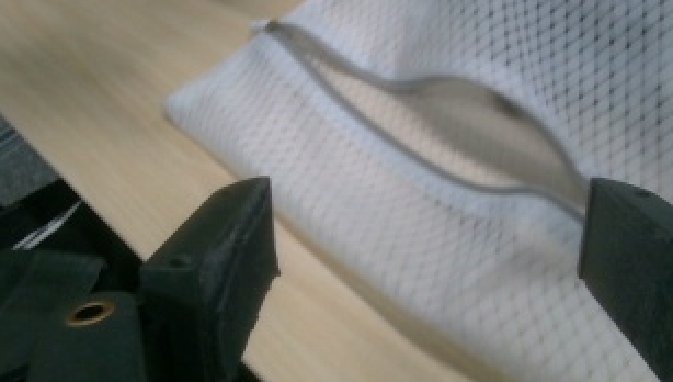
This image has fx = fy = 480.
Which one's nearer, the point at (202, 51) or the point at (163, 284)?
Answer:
the point at (163, 284)
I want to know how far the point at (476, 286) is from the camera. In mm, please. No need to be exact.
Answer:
171 mm
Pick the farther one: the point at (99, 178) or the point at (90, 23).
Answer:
the point at (90, 23)
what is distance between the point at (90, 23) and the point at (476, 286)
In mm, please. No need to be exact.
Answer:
319 mm
